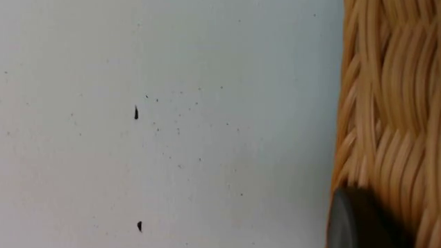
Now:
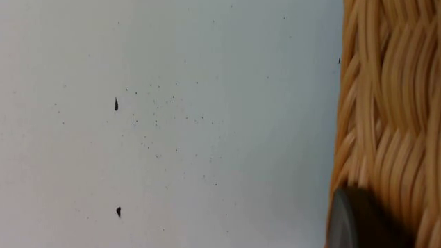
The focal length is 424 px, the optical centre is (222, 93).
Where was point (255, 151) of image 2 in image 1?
[292, 155]
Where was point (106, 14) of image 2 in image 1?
[130, 8]
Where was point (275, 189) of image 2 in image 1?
[313, 197]
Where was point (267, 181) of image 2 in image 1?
[304, 188]
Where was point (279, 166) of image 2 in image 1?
[317, 171]
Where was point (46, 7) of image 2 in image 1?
[64, 1]
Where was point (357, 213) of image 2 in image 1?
on the gripper
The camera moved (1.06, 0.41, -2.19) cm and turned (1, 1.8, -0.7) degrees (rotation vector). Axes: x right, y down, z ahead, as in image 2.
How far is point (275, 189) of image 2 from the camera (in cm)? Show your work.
In image 1: (313, 197)
Lens distortion: small
With the camera's turn undone = (313, 197) rotated by (-1, -1.8, 0.7) degrees = (298, 205)
Parallax in x = 298 - 275 = 23 px
Pixels from centre = 298 - 222 = 76 px
Depth = (focal length × move right - pixels from centre × move ahead) / parallax = (424 × 1.06 - 76 × (-2.19)) / 23 = (449.44 - (-166.44)) / 23 = 615.88 / 23 = 26.8 cm
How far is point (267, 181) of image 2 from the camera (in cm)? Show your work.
In image 1: (304, 188)
Lens distortion: small
With the camera's turn undone = (304, 188) rotated by (-1, -1.8, 0.7) degrees = (289, 196)
Parallax in x = 289 - 267 = 22 px
Pixels from centre = 289 - 222 = 67 px
Depth = (focal length × move right - pixels from centre × move ahead) / parallax = (424 × 1.06 - 67 × (-2.19)) / 22 = (449.44 - (-146.73)) / 22 = 596.17 / 22 = 27.1 cm
